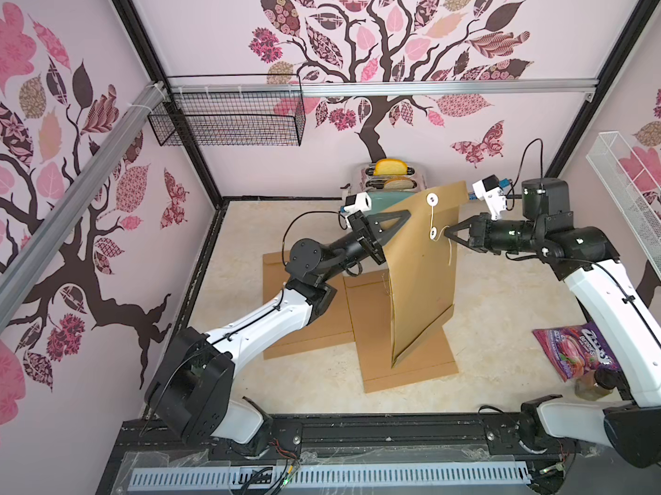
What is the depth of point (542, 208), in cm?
54.1
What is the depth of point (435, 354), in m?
0.876
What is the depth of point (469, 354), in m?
0.877
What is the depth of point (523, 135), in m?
1.090
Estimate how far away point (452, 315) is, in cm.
81.0
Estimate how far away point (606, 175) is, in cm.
90.2
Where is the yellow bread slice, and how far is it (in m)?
(389, 166), 1.043 m
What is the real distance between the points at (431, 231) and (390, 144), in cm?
55.3
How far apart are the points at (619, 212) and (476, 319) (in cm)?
44.2
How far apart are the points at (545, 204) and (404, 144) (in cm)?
65.0
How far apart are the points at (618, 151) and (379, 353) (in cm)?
79.7
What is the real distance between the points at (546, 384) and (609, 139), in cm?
66.3
